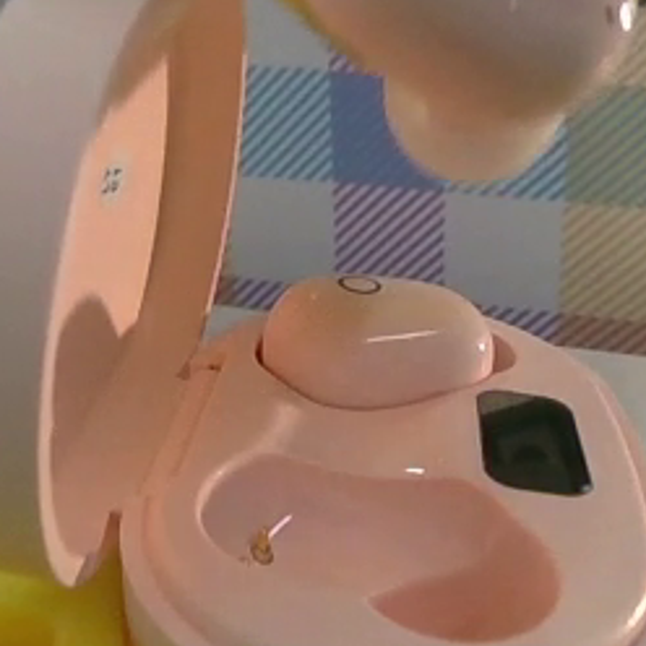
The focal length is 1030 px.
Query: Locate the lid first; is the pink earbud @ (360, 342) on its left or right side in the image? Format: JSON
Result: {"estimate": "right"}
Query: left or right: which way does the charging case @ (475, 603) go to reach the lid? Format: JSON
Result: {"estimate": "left"}
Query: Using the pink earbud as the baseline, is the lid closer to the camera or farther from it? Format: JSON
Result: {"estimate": "closer"}
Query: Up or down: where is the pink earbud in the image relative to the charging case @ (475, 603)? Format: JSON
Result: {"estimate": "up"}
